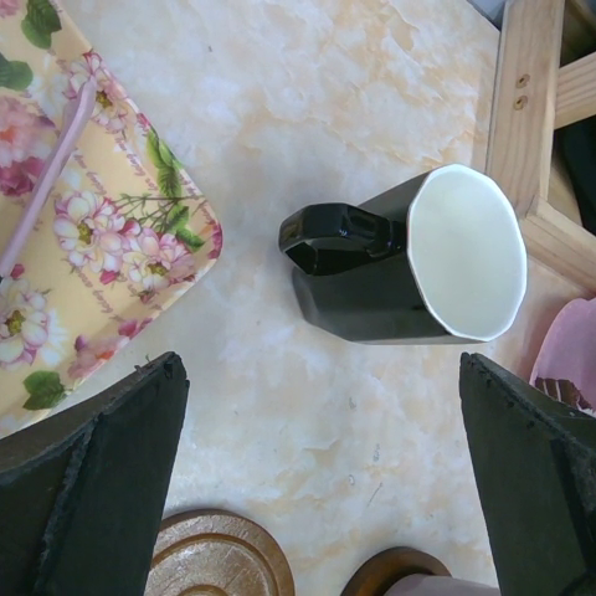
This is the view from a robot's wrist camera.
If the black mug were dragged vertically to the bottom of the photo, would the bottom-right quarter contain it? yes
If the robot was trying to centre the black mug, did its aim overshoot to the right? no
